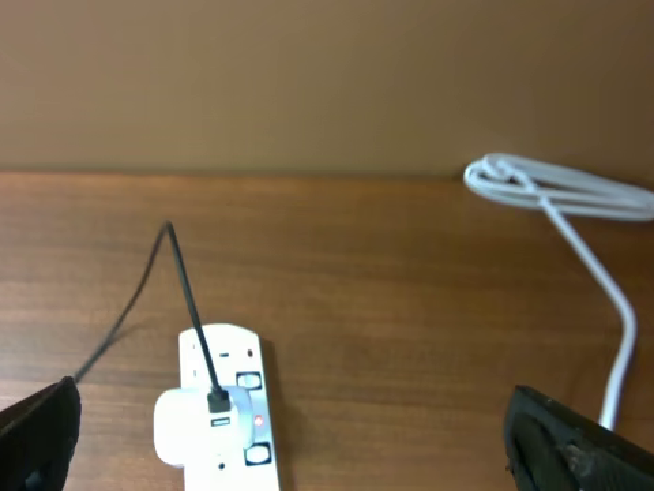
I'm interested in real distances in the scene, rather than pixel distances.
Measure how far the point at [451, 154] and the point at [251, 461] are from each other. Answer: approximately 37.0 cm
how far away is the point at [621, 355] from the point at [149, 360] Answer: approximately 42.3 cm
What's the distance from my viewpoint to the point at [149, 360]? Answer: approximately 37.1 cm
